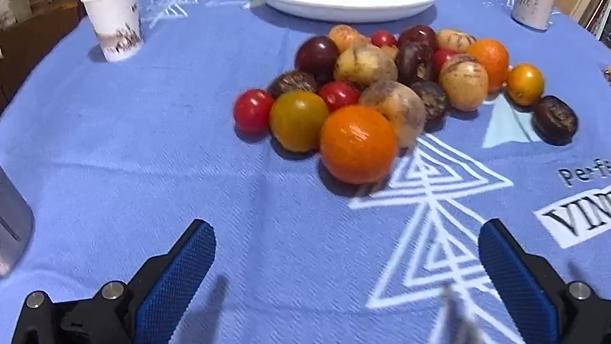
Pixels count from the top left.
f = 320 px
Looking at the picture, what's the actual width of the orange at (357, 141)? Approx. 4.3 cm.
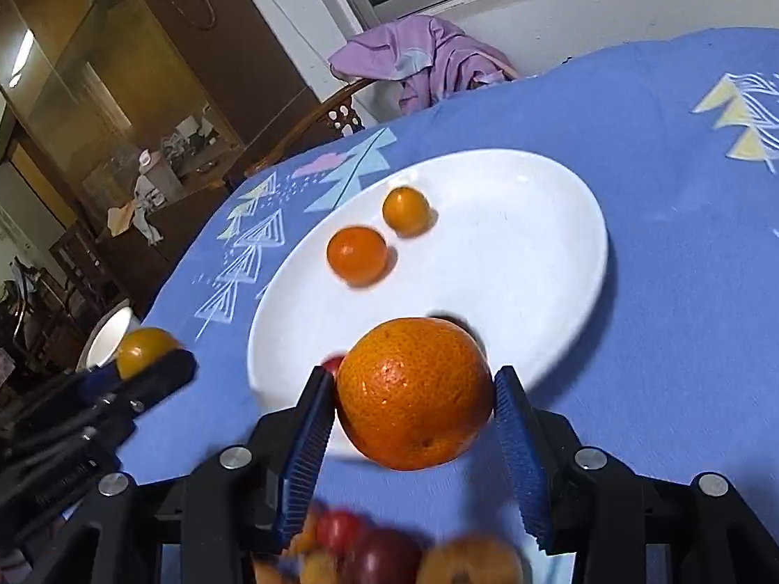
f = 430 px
Looking at the picture, what's the actual width of the big orange at (414, 385)? Approx. 4.2 cm.
